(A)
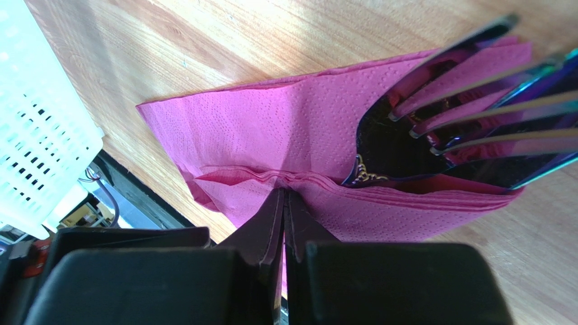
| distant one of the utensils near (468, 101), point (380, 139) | Point (380, 139) |
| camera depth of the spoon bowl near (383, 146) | 9 centimeters |
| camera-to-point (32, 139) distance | 23 centimeters |
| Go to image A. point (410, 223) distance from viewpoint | 10 centimeters |
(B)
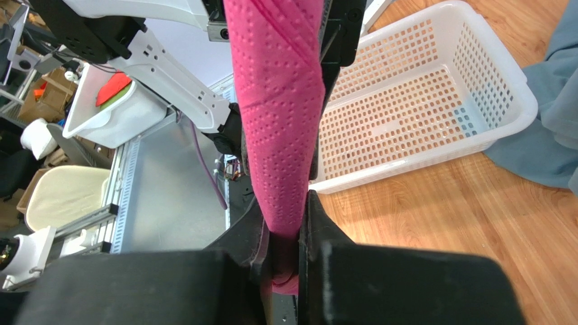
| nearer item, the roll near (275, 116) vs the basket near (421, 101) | The roll |
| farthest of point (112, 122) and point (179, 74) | Point (112, 122) |
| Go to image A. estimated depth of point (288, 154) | 12 centimeters |
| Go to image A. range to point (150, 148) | 25 centimeters |
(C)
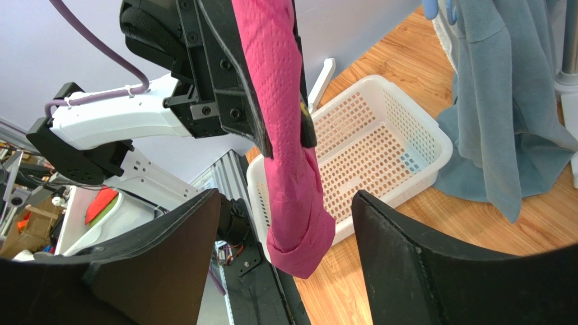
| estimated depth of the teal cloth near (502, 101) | 24 centimeters |
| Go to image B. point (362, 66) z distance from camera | 54 centimeters |
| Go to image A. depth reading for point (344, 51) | 8 centimeters |
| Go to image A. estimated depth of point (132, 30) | 14 centimeters |
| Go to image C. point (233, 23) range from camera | 15 centimeters |
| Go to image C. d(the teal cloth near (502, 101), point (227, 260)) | 61 centimeters |
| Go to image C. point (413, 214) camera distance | 50 centimeters |
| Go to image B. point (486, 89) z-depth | 42 centimeters |
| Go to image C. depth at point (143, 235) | 9 centimeters |
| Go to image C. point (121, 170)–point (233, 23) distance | 38 centimeters |
